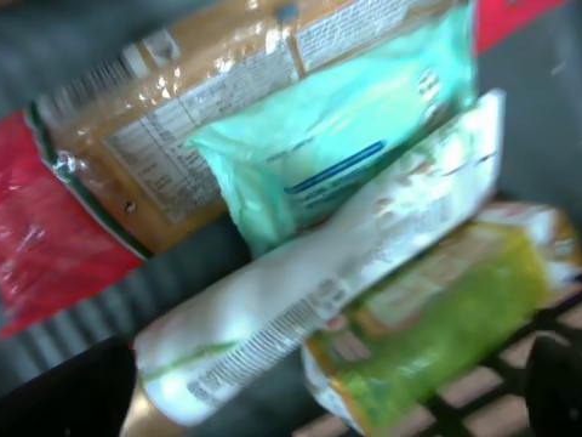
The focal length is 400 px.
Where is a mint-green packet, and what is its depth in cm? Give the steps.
Location: (323, 135)
Edges: (222, 196), (474, 62)
Size in the image = √((474 - 222)² + (196 - 62)²) = 285 px
True size ≈ 13.1 cm
Distance from the camera = focal length · true size / size in the image = 400 · 13.1 / 285 = 18.4 cm
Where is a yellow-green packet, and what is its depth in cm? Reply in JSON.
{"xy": [456, 305], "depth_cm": 17.5}
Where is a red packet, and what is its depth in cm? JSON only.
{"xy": [20, 231], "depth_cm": 14.3}
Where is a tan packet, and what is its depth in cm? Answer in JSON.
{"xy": [178, 111], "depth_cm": 15.8}
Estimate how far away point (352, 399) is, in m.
0.159
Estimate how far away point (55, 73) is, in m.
0.172
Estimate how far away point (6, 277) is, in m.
0.144
